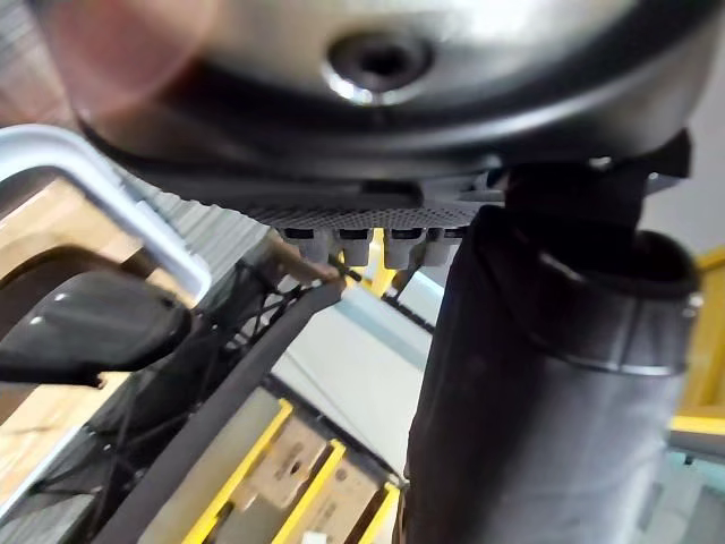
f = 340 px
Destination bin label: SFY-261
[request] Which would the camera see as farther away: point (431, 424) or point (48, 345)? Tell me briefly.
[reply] point (48, 345)
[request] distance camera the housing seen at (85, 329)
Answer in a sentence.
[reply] The depth is 0.371 m.
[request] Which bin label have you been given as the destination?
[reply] SFY-261
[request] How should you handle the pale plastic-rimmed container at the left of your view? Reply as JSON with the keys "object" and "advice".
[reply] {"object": "pale plastic-rimmed container", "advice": "Grip it by the rim, keep it level and avoid knocking the dark parts near it."}
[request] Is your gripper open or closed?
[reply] It can't be told for sure from this view, because the gripper's jaws aren't clearly visible.
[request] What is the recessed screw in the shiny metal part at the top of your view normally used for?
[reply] Fastening parts together
